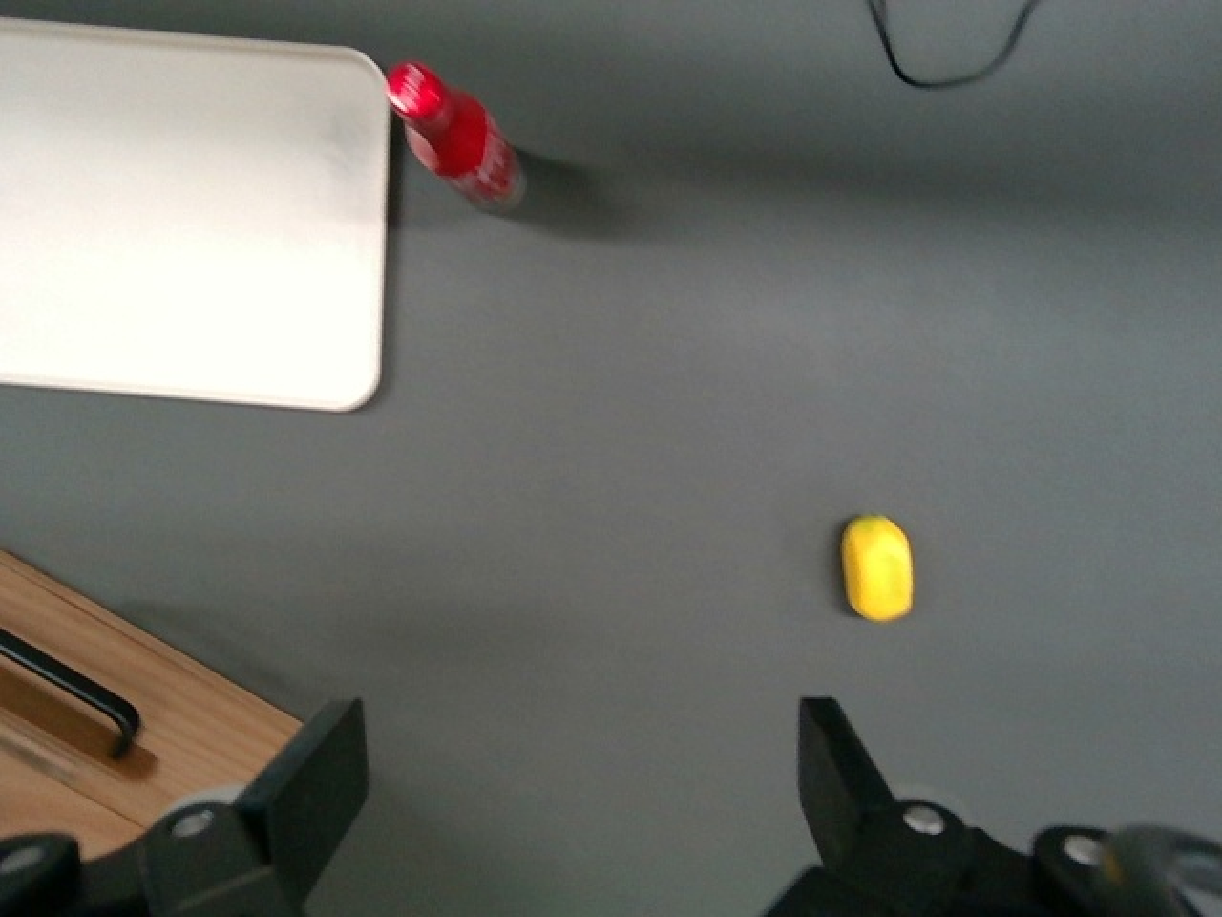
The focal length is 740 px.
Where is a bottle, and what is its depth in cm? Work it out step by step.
Pixel: (455, 138)
Edges: (425, 165), (483, 107)
Size in pixels = √((483 − 425)² + (165 − 107)²) = 82 px
Physical size ≈ 4.9 cm
Depth = focal length × physical size / size in pixels = 740 × 4.9 / 82 = 44.2 cm
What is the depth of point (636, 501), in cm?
58.3
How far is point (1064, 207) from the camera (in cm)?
55.2
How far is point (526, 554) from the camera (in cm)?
58.9
